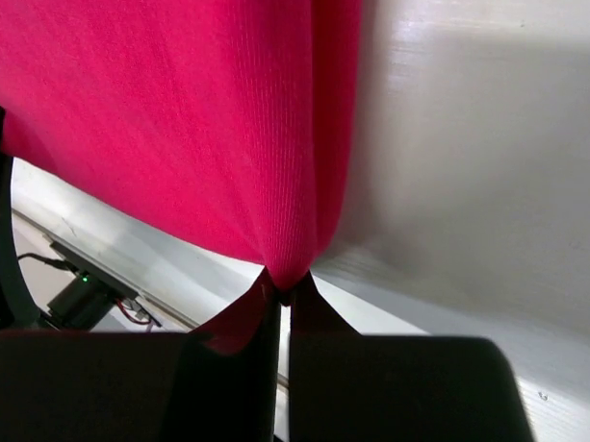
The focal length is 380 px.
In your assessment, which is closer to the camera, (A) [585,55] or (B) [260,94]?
(A) [585,55]

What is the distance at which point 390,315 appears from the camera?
0.457ft

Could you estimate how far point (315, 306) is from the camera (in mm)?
95

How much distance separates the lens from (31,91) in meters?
0.171

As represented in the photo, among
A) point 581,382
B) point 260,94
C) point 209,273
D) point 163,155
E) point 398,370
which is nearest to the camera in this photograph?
point 398,370

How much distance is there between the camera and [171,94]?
4.37 inches

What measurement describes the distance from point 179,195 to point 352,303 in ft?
0.265

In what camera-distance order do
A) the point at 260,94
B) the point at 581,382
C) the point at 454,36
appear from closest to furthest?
the point at 454,36 → the point at 260,94 → the point at 581,382

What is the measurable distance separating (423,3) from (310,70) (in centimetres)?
2.6

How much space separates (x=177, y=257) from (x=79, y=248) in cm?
29.4

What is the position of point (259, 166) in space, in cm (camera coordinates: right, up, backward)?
(-0.9, 1.4, -9.5)

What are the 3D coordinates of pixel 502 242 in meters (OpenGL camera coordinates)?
(0.047, -0.005, -0.084)

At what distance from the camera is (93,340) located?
3.4cm

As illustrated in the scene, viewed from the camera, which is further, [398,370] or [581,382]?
[581,382]

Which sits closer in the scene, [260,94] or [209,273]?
[260,94]

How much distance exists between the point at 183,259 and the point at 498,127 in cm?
21.7

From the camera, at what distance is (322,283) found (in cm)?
15.2

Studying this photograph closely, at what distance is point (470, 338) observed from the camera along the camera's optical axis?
1.32 inches

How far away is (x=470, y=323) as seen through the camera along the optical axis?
0.373 feet

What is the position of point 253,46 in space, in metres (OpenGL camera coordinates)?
(-0.008, 0.035, -0.075)

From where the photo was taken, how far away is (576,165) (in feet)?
0.205

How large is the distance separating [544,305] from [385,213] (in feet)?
0.145
